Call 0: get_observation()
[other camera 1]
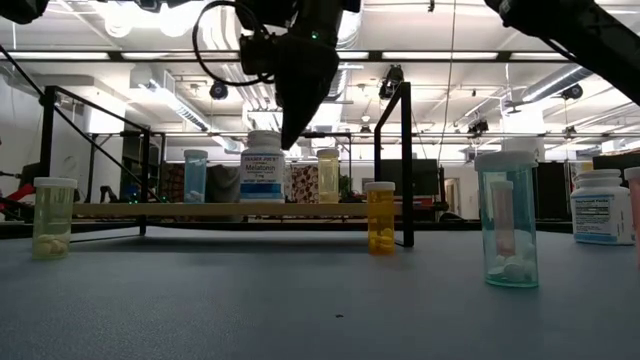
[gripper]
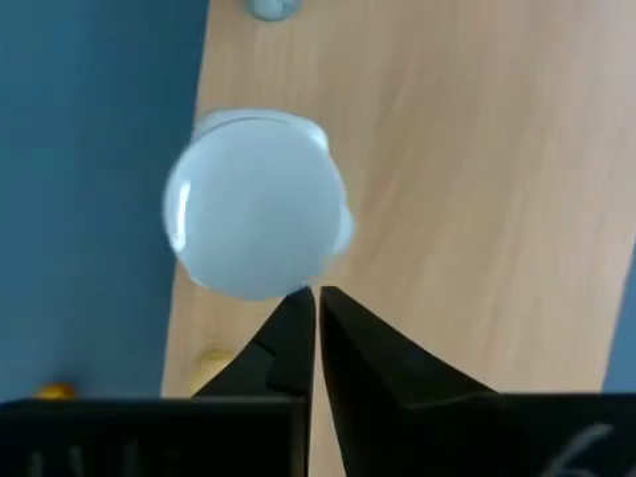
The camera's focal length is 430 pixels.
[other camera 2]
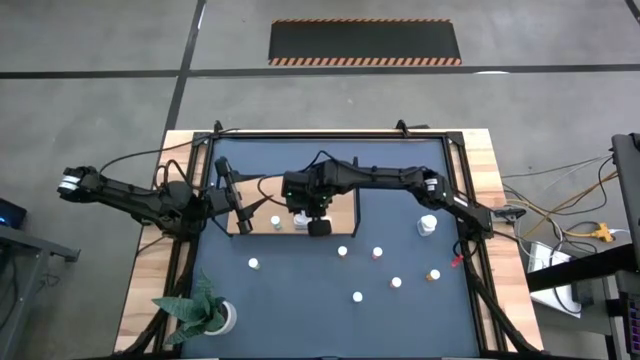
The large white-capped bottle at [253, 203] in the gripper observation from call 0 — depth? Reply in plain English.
The picture puts the large white-capped bottle at [253, 203] in the gripper observation from call 0 at a depth of 91 millimeters.
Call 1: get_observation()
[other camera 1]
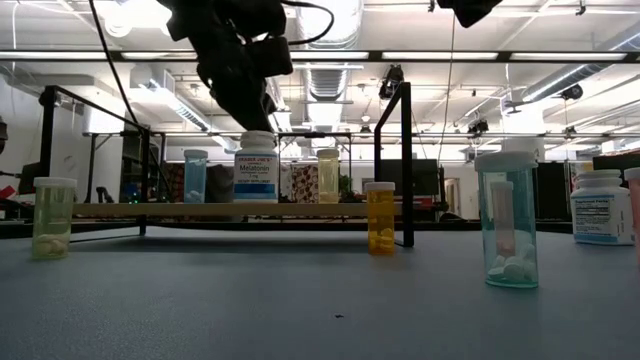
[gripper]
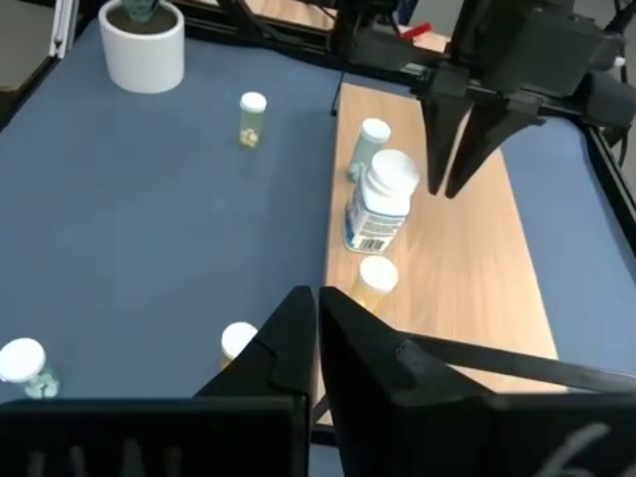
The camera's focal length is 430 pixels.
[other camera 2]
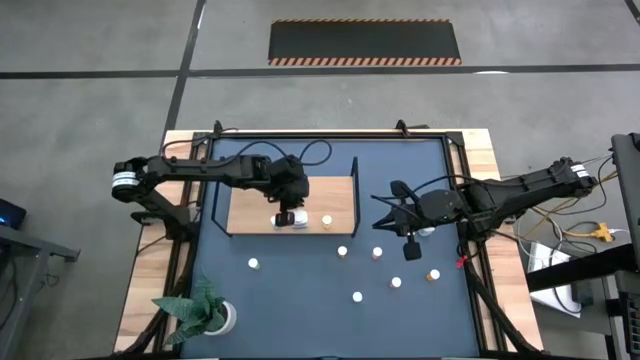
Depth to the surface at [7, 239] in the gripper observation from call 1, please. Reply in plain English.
The surface at [7, 239] in the gripper observation from call 1 has a depth from the camera of 357 millimeters.
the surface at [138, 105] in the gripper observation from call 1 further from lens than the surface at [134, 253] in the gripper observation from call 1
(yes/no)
yes
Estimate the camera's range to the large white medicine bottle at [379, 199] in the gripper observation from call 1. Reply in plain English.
Seen from the camera, the large white medicine bottle at [379, 199] in the gripper observation from call 1 lies at a depth of 333 millimeters.
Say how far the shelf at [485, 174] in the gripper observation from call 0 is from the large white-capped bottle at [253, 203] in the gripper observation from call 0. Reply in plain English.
The large white-capped bottle at [253, 203] in the gripper observation from call 0 lies at a distance from the shelf at [485, 174] in the gripper observation from call 0 of about 132 millimeters.
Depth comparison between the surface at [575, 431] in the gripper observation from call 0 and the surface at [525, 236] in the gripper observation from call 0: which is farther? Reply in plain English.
Of the surface at [575, 431] in the gripper observation from call 0 and the surface at [525, 236] in the gripper observation from call 0, the more remote from the camera is the surface at [525, 236] in the gripper observation from call 0.
